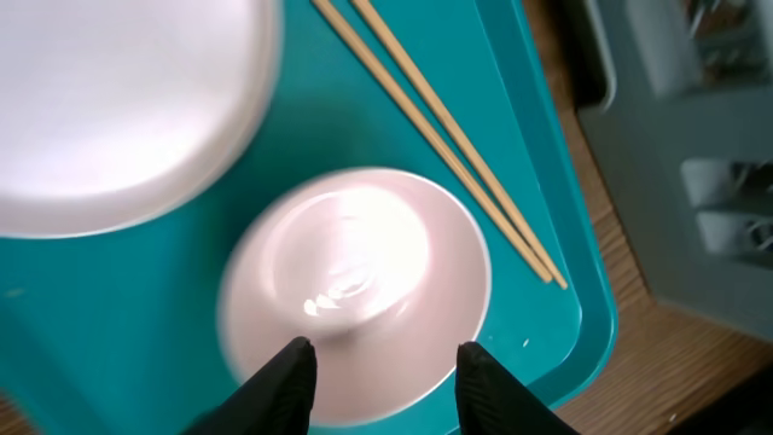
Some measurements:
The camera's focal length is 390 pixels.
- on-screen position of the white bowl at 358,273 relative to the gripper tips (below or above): Above
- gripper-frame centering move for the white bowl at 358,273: 1.6 centimeters to the left / 5.2 centimeters down
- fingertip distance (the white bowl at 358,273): 12.5 centimeters
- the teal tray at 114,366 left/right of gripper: Left
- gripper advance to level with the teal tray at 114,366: 8.2 centimeters
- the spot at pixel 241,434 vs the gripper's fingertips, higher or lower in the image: Lower
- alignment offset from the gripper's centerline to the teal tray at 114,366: 14.7 centimeters to the left / 9.2 centimeters down
